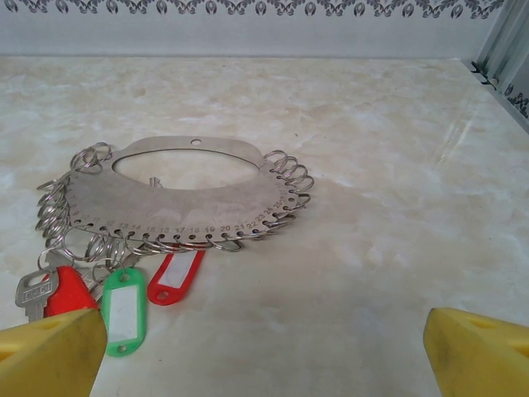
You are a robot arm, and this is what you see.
Input: in the frame, does the key near [31, 297] sit left or right of the red tag near [169, 284]?
Output: left
Input: Which direction, right or left, would a robot push the key near [31, 297] to get it to the green tag near [124, 289]?
Output: right
